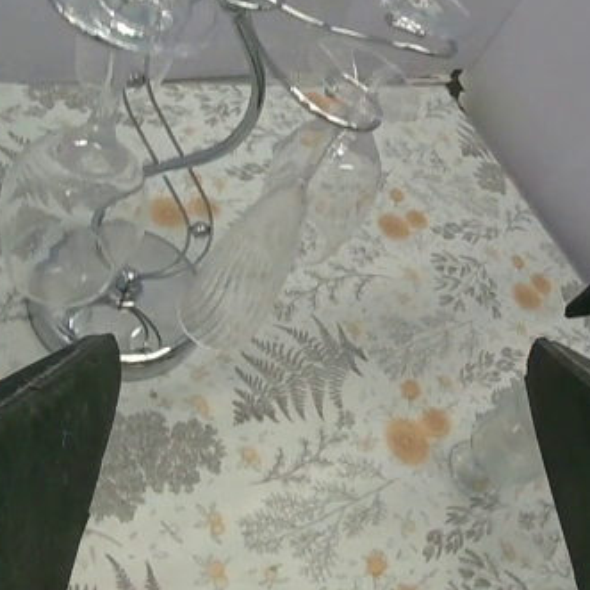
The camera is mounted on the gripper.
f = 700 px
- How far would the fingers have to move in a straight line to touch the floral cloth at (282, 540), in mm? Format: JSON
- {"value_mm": 433}
